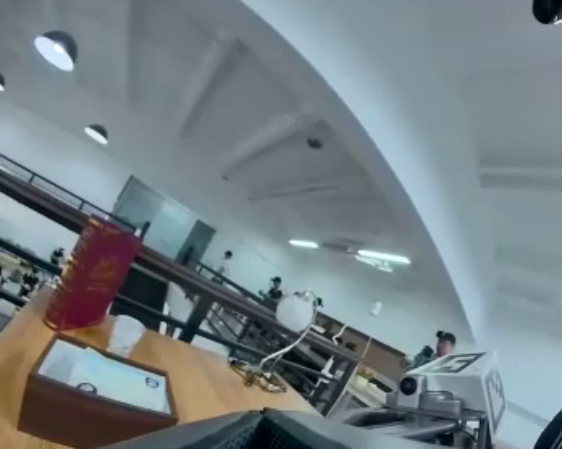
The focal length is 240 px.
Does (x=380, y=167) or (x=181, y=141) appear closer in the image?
(x=380, y=167)

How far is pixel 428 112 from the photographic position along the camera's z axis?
203.5cm

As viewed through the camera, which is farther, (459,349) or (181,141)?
(181,141)

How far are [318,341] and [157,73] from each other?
516.9 cm

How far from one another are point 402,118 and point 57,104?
703.7 centimetres

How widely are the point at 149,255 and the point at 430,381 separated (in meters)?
0.92

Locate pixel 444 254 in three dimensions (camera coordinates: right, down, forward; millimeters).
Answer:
(1591, 219, 2173)

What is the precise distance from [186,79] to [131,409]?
4.98 meters

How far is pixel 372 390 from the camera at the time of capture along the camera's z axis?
1.75 meters

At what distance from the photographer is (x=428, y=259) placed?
7.471ft

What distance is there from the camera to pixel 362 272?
5.71m

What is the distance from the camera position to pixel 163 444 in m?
0.05

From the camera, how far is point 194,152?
20.184ft

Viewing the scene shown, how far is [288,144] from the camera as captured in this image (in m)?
4.38

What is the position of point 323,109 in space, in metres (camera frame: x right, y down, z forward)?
(0.258, -0.696, 1.470)

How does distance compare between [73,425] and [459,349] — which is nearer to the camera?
[73,425]

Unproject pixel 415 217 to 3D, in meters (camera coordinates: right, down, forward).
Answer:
(1.071, -0.092, 1.883)

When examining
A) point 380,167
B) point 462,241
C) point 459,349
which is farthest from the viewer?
point 459,349

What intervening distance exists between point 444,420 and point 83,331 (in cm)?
70.0

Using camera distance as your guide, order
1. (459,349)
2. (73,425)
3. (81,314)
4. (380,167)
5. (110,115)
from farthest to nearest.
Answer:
(110,115) → (459,349) → (380,167) → (81,314) → (73,425)

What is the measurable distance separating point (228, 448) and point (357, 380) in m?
2.44

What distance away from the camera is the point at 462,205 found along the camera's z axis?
8.124 feet

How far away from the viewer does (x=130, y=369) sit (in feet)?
0.93
